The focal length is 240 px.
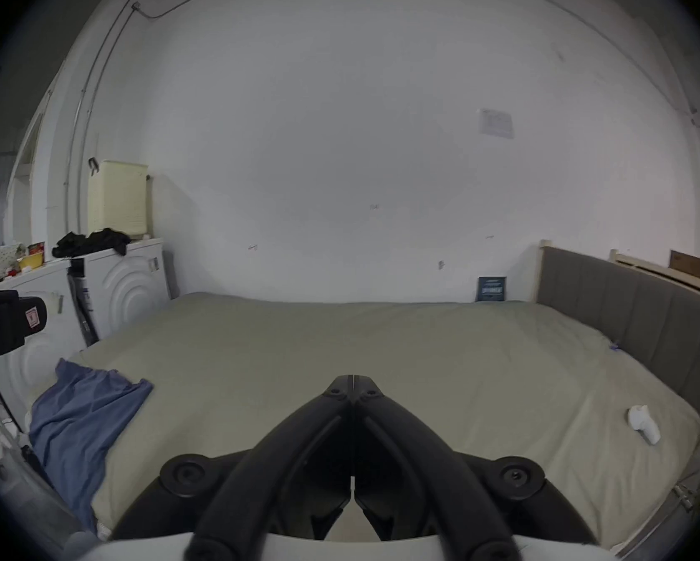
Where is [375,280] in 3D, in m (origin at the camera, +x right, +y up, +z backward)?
(0.128, -0.001, -1.171)

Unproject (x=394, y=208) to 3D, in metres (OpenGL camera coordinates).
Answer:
(0.212, 0.341, -1.086)

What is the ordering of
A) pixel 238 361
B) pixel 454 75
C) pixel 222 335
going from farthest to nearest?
pixel 454 75 > pixel 222 335 > pixel 238 361

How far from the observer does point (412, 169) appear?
1.034 metres

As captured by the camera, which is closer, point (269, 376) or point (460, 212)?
point (269, 376)

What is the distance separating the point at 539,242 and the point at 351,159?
1114 mm

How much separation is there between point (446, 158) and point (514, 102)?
615mm

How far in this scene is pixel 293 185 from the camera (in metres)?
1.097

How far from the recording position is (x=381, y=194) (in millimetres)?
1074

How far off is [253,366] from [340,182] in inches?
34.85

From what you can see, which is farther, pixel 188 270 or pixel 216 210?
pixel 188 270

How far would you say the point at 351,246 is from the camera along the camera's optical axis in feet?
3.750

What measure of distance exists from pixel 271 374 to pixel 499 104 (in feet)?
5.270

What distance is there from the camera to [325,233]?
1139mm

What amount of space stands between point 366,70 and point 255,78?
627mm

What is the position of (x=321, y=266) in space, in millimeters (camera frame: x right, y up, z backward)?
(-142, 67, -1178)

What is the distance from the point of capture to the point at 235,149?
1.067 metres

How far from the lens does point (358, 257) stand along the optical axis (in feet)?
3.781

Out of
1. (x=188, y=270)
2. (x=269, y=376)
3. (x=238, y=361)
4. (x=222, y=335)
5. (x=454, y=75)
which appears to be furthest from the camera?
(x=188, y=270)

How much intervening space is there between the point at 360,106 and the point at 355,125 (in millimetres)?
110

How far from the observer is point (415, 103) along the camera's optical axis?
94.6cm

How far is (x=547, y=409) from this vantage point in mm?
362
